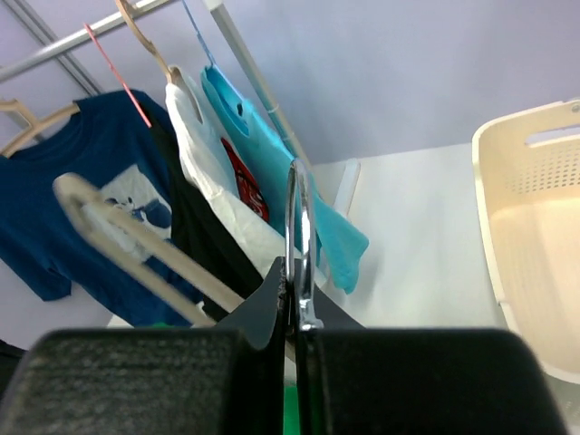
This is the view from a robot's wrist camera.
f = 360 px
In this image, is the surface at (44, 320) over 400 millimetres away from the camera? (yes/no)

Yes.

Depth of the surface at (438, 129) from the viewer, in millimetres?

751

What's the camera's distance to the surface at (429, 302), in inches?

22.7

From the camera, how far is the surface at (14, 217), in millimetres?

684

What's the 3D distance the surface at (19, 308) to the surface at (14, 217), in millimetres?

199

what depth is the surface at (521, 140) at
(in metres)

0.514

